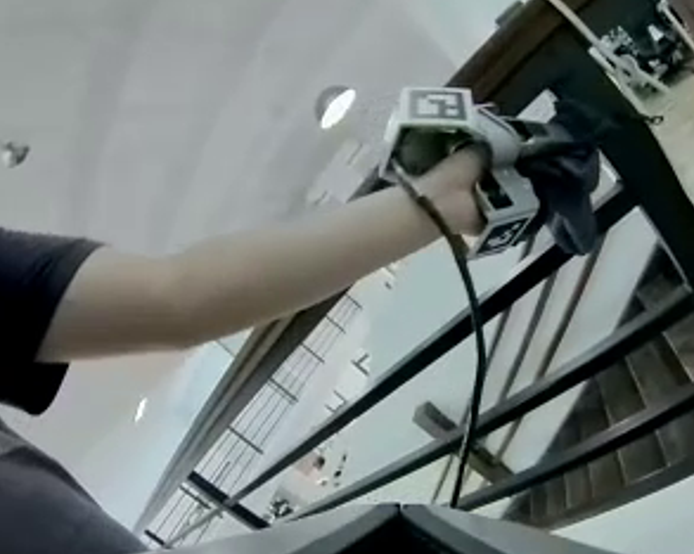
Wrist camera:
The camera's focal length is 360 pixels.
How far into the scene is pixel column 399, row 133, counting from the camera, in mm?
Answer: 315 mm.
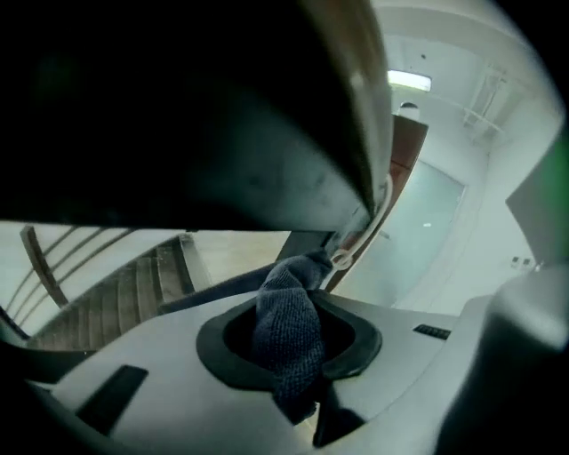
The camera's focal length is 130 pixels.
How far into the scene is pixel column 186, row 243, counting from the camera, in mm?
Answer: 1169 mm.
